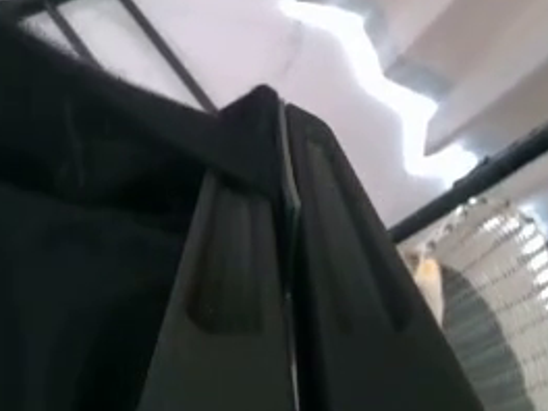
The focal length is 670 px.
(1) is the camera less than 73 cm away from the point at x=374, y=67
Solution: no
